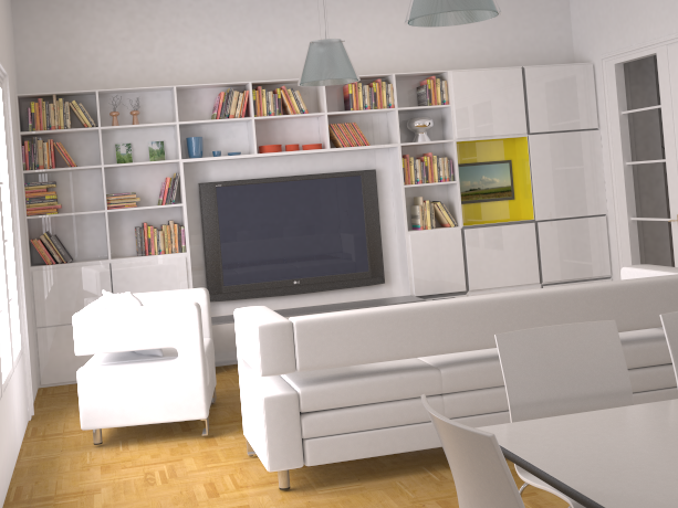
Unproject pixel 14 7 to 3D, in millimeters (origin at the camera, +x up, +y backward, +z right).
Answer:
(2175, -8439, -2859)

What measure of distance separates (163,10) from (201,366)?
13.1ft

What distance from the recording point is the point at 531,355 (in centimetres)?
358

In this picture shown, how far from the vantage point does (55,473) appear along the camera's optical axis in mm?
5655

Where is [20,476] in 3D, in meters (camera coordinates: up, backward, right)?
(-1.26, -5.64, -1.80)

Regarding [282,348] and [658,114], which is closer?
[282,348]

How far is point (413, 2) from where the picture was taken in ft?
15.0

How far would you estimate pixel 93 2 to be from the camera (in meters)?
8.60

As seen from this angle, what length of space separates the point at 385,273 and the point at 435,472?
4.27 metres

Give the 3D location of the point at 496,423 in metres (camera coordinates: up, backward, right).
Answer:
(-0.87, -5.19, 0.81)

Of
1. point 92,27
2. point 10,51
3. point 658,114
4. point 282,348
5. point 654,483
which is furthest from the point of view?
point 658,114

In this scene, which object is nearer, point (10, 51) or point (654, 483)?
point (654, 483)

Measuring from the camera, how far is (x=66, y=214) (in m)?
8.29

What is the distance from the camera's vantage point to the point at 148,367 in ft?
20.0

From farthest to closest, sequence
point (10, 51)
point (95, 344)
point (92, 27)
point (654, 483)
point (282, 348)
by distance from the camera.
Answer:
point (92, 27) > point (10, 51) > point (95, 344) > point (282, 348) > point (654, 483)

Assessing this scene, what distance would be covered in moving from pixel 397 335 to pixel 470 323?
40 centimetres

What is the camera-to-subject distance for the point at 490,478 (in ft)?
7.58

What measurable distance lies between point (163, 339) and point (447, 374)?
1.91 metres

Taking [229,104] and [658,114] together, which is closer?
[229,104]

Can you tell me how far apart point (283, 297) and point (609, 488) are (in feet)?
22.1

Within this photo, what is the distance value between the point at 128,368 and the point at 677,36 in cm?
513

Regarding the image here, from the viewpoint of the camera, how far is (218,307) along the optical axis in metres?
8.93

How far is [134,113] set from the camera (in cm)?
850
